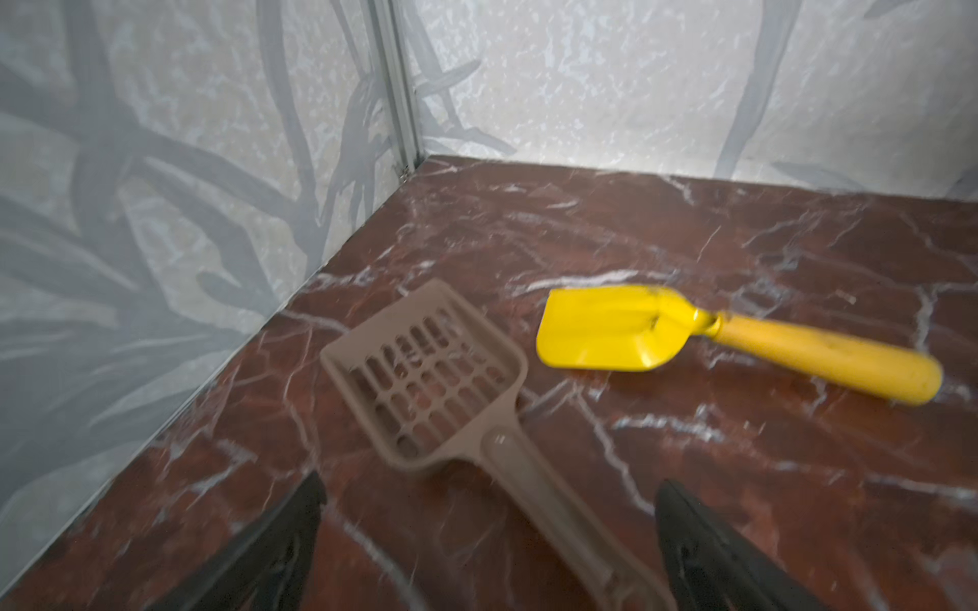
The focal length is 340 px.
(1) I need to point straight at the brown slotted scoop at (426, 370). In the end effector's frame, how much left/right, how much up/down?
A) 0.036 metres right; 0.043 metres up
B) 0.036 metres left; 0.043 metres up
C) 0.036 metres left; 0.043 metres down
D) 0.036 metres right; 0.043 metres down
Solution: C) 0.036 metres left; 0.043 metres down
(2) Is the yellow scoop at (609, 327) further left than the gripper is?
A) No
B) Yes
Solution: A) No
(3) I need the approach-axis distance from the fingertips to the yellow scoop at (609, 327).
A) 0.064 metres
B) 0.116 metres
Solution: B) 0.116 metres
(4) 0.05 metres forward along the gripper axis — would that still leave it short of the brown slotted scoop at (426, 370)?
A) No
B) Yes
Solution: B) Yes
